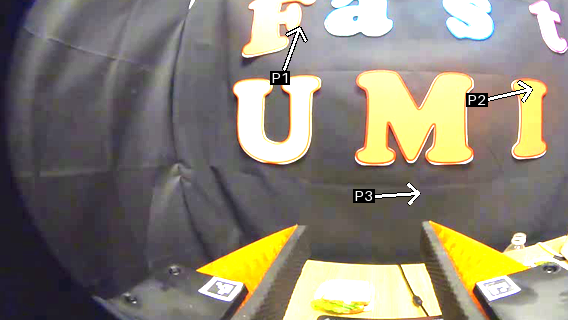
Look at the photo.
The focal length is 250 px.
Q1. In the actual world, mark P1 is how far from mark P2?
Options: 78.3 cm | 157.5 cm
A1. 78.3 cm

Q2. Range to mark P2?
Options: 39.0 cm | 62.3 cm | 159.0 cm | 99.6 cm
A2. 39.0 cm

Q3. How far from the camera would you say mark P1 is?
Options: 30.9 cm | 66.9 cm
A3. 66.9 cm

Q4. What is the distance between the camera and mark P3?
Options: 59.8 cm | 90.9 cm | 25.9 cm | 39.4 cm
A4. 59.8 cm

